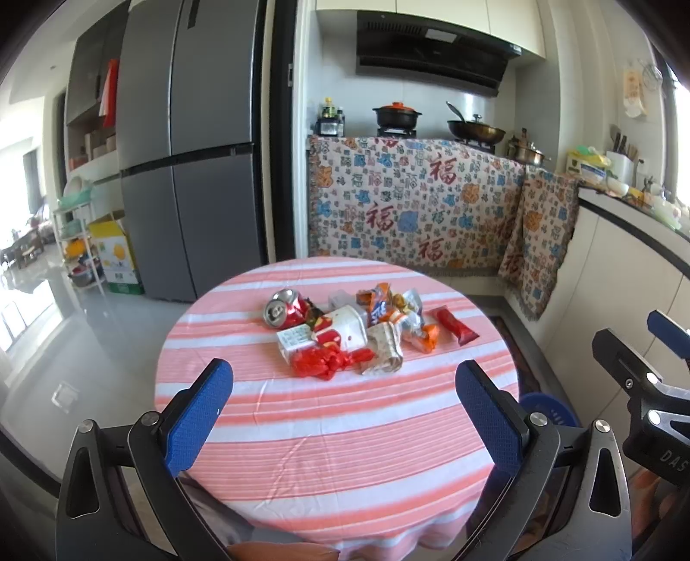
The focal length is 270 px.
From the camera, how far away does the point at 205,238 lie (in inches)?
45.46

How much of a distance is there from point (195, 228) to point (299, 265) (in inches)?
30.02

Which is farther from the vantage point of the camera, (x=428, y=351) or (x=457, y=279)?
(x=457, y=279)

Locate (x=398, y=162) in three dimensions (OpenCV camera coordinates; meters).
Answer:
(0.223, -0.491, 0.969)

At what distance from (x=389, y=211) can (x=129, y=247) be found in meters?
1.546

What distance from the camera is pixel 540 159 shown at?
35.45 inches

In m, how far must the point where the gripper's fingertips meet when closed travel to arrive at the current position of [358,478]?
0.226

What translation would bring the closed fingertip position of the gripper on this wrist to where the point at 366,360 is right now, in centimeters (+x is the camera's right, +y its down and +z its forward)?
(3.7, 8.0, 26.7)

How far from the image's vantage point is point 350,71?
48.78 inches

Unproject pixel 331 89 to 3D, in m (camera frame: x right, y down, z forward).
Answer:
(-0.067, -1.194, 1.302)

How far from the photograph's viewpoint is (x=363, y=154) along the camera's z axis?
0.965 m

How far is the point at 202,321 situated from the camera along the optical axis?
0.486 meters

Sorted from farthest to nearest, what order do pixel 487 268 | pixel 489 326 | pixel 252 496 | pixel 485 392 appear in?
pixel 487 268 > pixel 489 326 > pixel 252 496 > pixel 485 392

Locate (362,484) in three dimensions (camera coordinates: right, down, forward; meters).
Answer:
(0.024, 0.229, 0.244)

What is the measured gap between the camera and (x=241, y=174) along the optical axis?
0.997 meters

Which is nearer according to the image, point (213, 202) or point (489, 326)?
point (489, 326)

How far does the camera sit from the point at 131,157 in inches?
36.22

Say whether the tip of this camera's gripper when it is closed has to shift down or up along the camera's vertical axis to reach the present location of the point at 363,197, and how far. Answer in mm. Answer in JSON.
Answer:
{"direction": "up", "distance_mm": 399}

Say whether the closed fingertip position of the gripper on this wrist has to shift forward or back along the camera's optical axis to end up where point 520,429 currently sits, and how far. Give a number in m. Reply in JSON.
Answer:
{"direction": "back", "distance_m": 0.072}

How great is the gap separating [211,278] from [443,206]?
1.174m

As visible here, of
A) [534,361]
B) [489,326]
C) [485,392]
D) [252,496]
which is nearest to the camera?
[485,392]

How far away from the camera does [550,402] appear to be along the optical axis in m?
0.529

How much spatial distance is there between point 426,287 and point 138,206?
143.0 cm

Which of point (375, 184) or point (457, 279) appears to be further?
point (457, 279)

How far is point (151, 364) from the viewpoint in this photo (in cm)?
101.8

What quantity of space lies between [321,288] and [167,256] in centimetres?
109.9

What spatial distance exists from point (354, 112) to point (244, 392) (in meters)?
1.601
